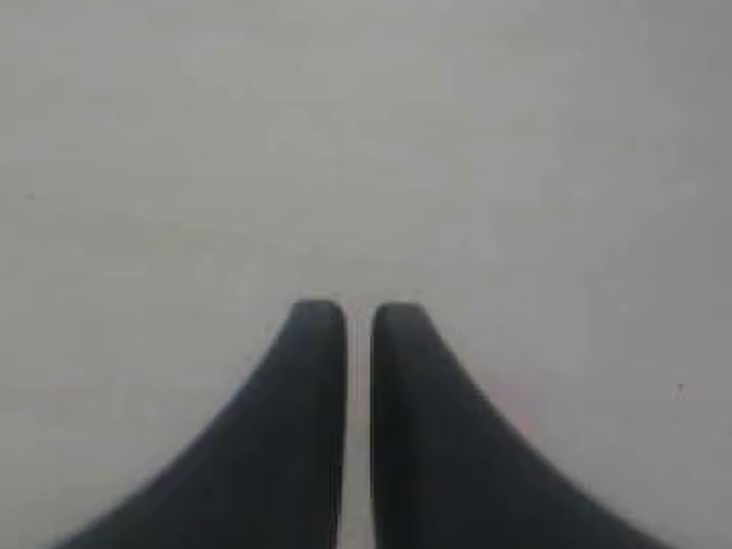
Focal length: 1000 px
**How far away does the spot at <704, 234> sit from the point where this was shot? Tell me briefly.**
Roughly 18.0 inches from the viewpoint.

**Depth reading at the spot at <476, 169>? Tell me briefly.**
Around 19.1 inches.

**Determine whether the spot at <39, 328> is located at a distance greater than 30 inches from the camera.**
no

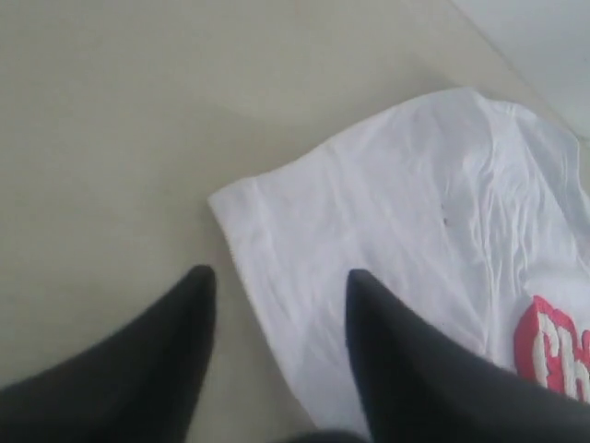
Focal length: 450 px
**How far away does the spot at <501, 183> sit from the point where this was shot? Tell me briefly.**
Roughly 12.5 inches from the viewpoint.

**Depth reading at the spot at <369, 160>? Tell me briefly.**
Around 9.0 inches.

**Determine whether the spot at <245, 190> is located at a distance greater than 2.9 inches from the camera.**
yes

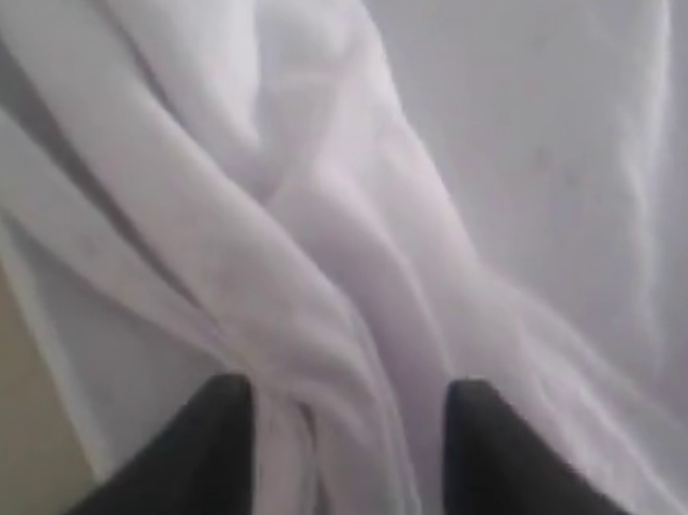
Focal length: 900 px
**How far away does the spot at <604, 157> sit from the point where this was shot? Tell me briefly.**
Roughly 8.8 inches from the viewpoint.

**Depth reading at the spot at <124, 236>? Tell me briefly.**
Around 6.5 inches.

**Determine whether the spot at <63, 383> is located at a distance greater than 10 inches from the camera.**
no

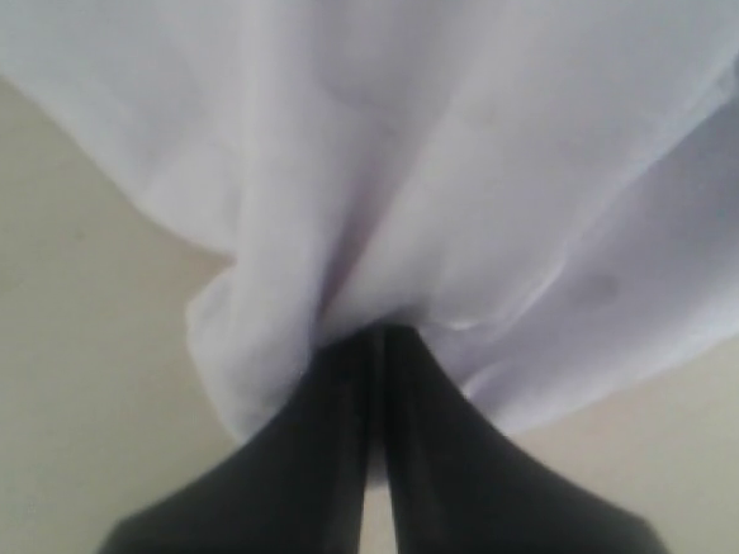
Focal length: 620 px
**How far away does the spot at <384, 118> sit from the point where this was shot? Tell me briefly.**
Roughly 4.7 inches from the viewpoint.

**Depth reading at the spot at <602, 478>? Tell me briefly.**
Around 6.2 inches.

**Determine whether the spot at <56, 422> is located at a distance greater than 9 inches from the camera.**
no

